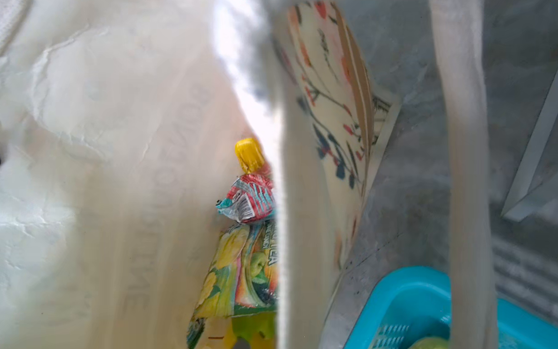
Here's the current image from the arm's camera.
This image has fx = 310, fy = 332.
camera to the surface at 46,98 distance pls
In centimetres, please.
The surface at 46,98 has a depth from the camera of 19.2 cm.
Let me know the depth of the surface at 3,281. In centimetres, please.
Judging by eye, the surface at 3,281 is 19.0 cm from the camera.
Tell me how far into the scene the surface at 151,133 sits, measured from the camera. In centimetres, please.
Measured from the camera, the surface at 151,133 is 25.1 cm away.
The surface at 27,150 and the surface at 128,131: which is further from the camera?
Of the surface at 27,150 and the surface at 128,131, the more distant from the viewpoint is the surface at 128,131.
Please determine how far apart the surface at 151,133 and the surface at 46,98 are. In centimetres, please.
Straight-line distance, the surface at 151,133 to the surface at 46,98: 7.4 cm.
Where along the depth axis is the surface at 53,329, counting from the camera, in centimetres?
The surface at 53,329 appears at a camera distance of 20.7 cm.
